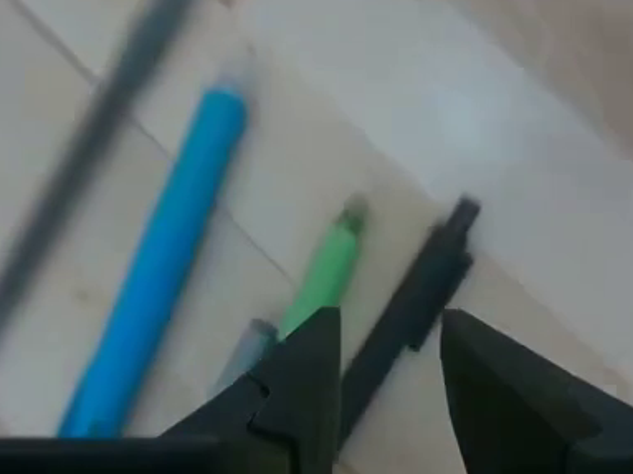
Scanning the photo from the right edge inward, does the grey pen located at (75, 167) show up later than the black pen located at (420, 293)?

yes

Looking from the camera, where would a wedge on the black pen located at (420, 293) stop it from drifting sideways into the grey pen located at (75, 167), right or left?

left

